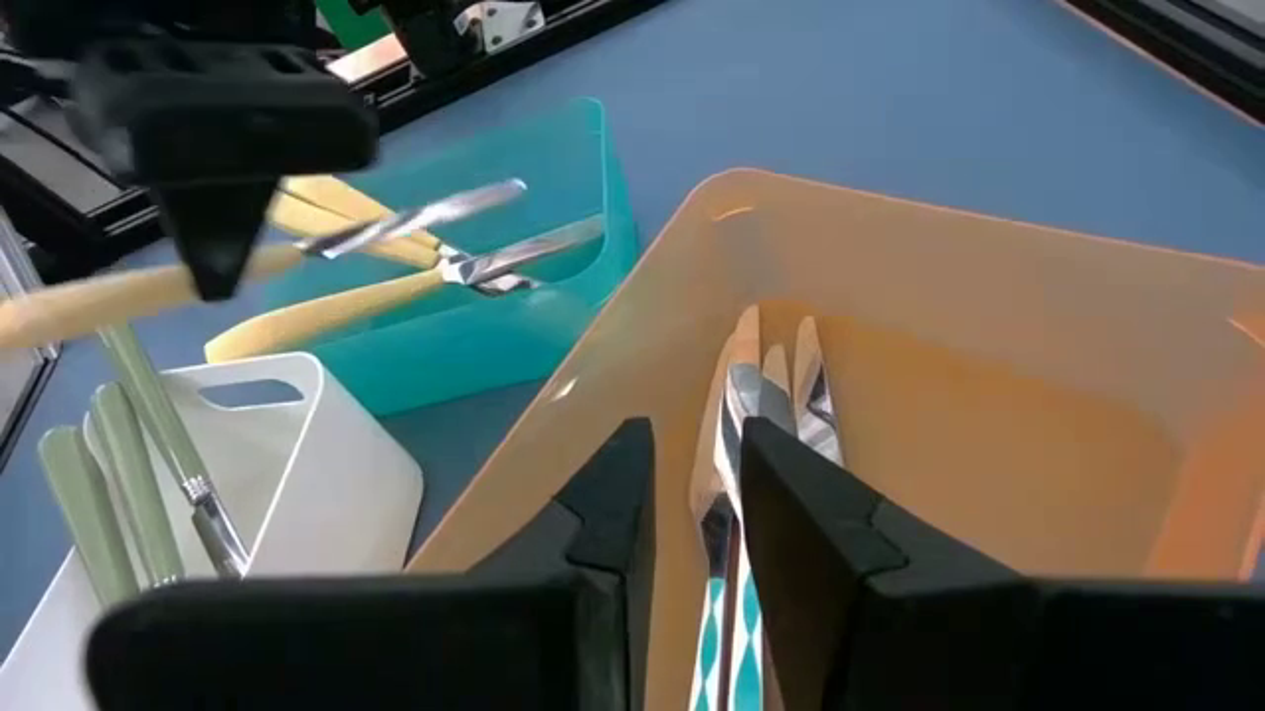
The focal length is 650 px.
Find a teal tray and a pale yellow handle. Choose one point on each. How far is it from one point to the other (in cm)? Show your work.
Teal tray: pixel (459, 344), depth: about 29.1 cm
Pale yellow handle: pixel (279, 328), depth: about 28.0 cm
Gap across the image: about 7.6 cm
Depth gap = 29.1 - 28.0 = 1.1 cm
Straight-line distance = sqrt(gap across the image^2 + depth gap^2) = sqrt(7.6^2 + 1.1^2) = 7.7 cm
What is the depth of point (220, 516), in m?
0.27
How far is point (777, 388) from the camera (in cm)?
26.1
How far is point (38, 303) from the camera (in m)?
0.21
